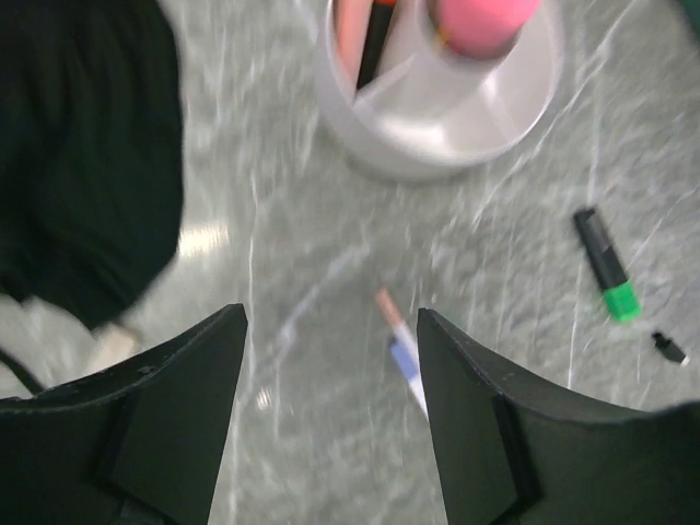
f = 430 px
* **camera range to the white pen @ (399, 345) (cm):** 33.6
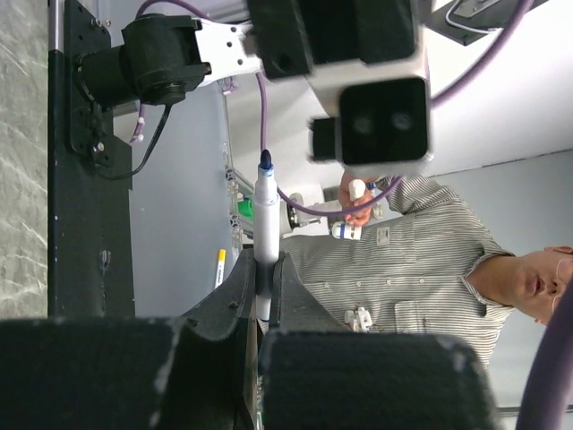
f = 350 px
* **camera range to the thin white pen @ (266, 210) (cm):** 11.2
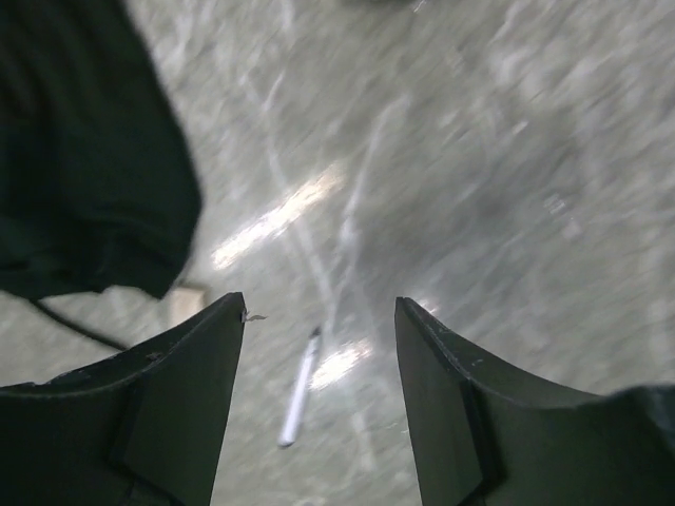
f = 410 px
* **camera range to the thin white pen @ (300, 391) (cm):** 27.7
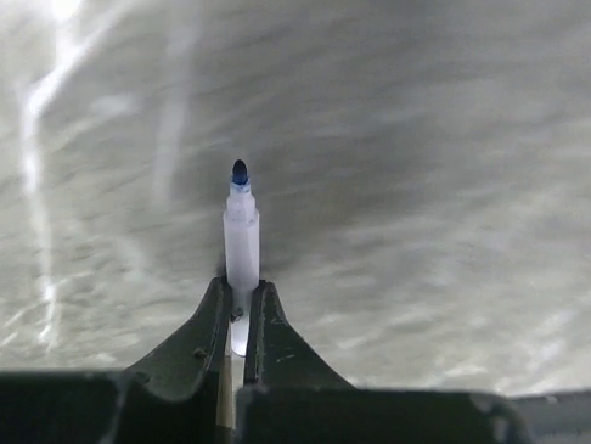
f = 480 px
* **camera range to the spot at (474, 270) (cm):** 16.7
